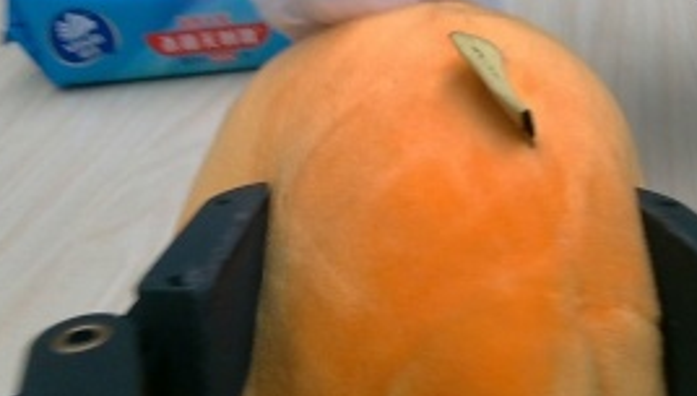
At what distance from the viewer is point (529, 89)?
0.284 ft

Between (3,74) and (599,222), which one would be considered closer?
(599,222)

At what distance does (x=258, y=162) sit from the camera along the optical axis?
99 mm

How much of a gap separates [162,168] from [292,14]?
16.5 centimetres

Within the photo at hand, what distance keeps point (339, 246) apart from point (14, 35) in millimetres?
276

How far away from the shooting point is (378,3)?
114 mm

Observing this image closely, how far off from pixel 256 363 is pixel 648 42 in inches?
11.03

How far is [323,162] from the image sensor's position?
0.285 ft

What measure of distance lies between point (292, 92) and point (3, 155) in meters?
0.232

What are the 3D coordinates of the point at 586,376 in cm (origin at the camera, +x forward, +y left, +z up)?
(6.9, -3.0, -2.2)

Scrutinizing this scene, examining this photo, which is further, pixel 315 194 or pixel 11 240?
pixel 11 240

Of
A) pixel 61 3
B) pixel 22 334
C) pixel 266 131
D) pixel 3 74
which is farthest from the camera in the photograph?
pixel 3 74

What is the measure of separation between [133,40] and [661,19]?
27.8cm

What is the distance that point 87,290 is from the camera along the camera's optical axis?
8.28 inches

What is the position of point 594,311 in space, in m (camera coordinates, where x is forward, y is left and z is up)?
(0.074, -0.033, -0.015)

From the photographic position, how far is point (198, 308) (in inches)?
2.65

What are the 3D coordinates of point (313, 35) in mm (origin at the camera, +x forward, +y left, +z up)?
(106, 6, 31)

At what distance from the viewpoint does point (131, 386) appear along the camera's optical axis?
0.059 meters

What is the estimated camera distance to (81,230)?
232 mm

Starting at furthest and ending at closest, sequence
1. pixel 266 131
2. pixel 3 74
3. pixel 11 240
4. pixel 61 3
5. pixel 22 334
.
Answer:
pixel 3 74
pixel 61 3
pixel 11 240
pixel 22 334
pixel 266 131

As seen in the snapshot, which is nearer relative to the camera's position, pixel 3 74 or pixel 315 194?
pixel 315 194

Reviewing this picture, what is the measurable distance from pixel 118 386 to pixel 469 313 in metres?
0.041

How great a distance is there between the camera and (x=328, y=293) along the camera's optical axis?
8.0 centimetres
